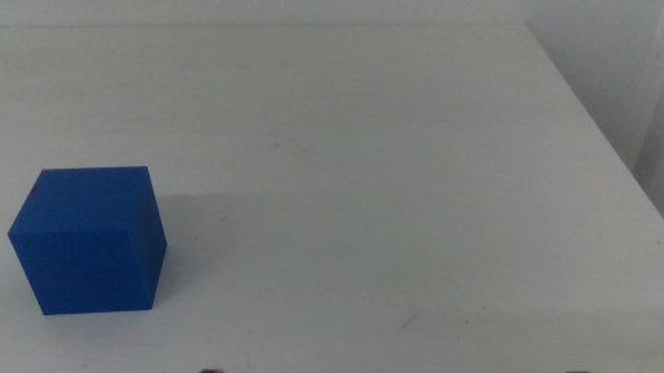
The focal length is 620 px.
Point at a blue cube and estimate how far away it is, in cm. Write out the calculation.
Location: (85, 233)
Endpoints: (13, 244), (164, 235)
Size in pixels = sqrt((164 - 13)^2 + (244 - 235)^2) = 151 px
True size: about 7.2 cm
Depth = focal length * true size / size in pixels = 620 * 7.2 / 151 = 29.6 cm
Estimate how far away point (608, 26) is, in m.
0.629
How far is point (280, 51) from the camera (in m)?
0.552
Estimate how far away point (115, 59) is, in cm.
53.0
